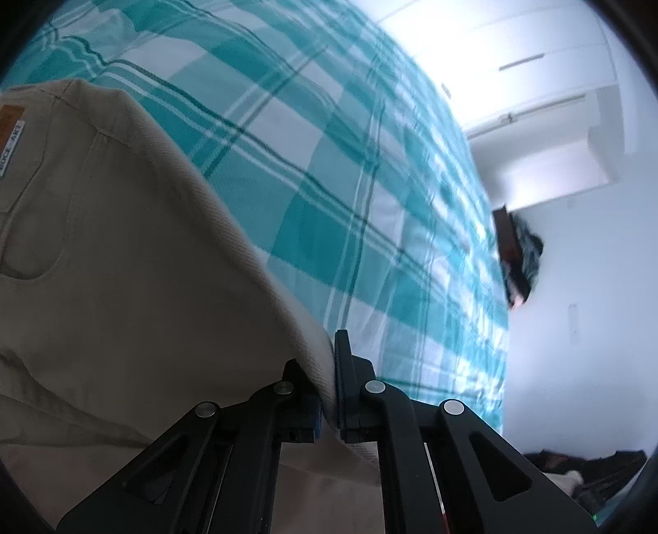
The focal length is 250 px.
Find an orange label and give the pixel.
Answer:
(10, 118)

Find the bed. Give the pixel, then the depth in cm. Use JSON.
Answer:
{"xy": [329, 173], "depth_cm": 27.4}

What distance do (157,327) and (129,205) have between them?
80mm

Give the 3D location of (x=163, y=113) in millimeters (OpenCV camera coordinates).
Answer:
(-137, -133, 149)

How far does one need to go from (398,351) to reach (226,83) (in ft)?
1.215

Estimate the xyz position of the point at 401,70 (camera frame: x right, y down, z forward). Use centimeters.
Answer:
(27.9, -74.2, 68.5)

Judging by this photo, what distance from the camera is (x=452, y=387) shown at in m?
0.414

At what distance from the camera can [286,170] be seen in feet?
0.758

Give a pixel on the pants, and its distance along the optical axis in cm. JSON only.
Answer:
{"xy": [123, 267], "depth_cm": 12.0}

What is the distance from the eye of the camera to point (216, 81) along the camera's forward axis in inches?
7.31

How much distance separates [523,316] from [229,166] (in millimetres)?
2344

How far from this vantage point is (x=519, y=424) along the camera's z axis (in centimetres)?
134.6

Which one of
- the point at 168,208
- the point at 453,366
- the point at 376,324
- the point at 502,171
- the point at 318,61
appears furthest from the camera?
the point at 502,171

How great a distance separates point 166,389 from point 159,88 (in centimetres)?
24.5

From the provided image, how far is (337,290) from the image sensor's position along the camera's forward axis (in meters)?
0.250

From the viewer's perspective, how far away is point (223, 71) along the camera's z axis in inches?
7.51

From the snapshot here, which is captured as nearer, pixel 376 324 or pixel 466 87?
pixel 376 324

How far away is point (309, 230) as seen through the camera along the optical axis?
23.9cm

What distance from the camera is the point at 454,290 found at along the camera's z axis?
0.471m

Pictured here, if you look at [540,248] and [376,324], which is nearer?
[376,324]
